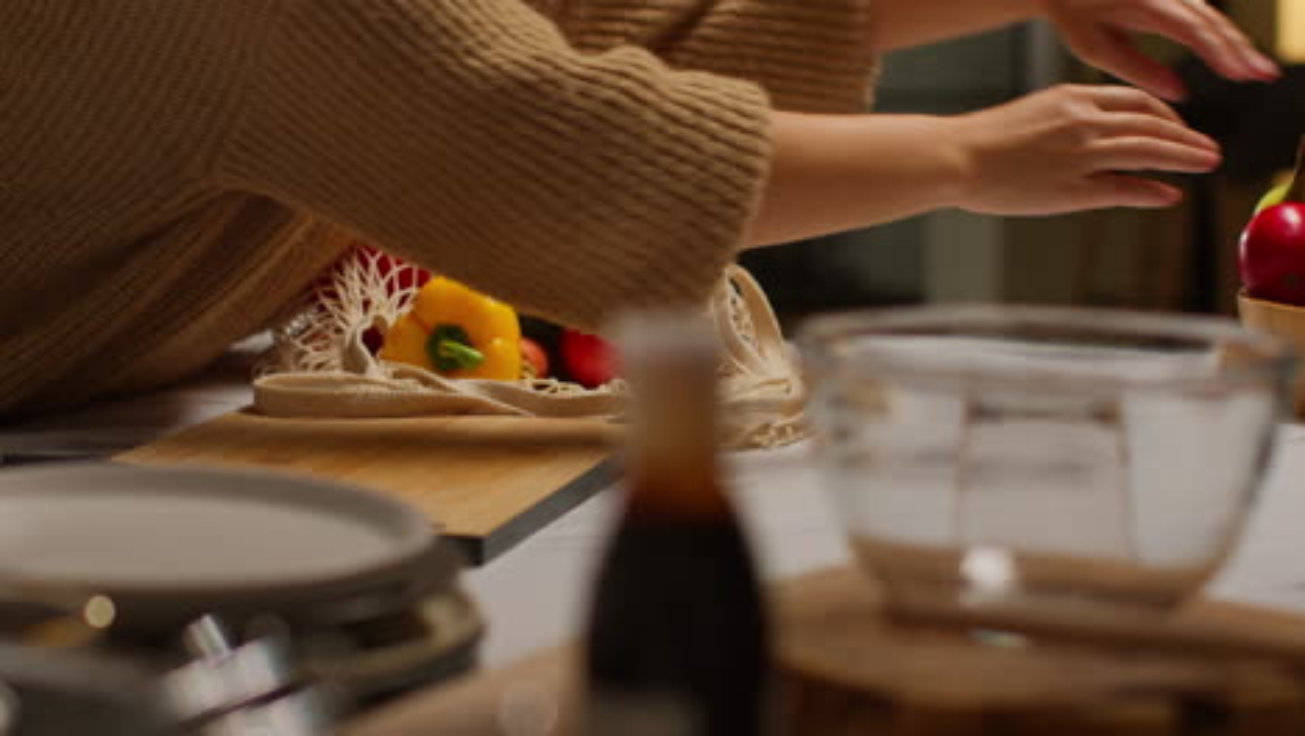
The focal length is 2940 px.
Q1. Which is the closer of the two, the yellow bell pepper or the clear glass bowl?
A1. the clear glass bowl

Q2. Which is the closer of the two, the surface at (837, 425) or the wooden cutting board at pixel (422, 466)?
A2. the surface at (837, 425)

Q3. Which is the closer of the two, the surface at (227, 246) or the surface at (665, 589)?
A3. the surface at (665, 589)

Q4. Please report the distance between the lens and the mesh produce bag at pixel (400, 388).
A4. approx. 1.73 meters

Q5. i need the depth for the surface at (98, 96)
A5. approx. 1.66 meters

